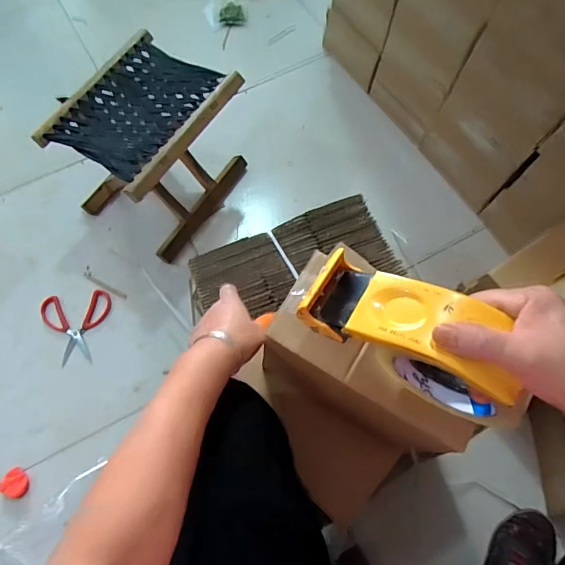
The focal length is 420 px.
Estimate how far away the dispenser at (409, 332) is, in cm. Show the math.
Endpoints: (316, 275), (525, 396)
Real size ≈ 19.5 cm
Size in the image = sqrt((525 - 316)^2 + (396 - 275)^2) = 241 px
Distance = focal length * real size / size in the image = 420 * 19.5 / 241 = 34.0 cm
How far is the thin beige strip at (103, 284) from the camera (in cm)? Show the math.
Endpoints: (85, 268), (125, 299)
Real size ≈ 11.0 cm
Size in the image = sqrt((125 - 85)^2 + (299 - 268)^2) = 51 px
Distance = focal length * real size / size in the image = 420 * 11.0 / 51 = 90.6 cm
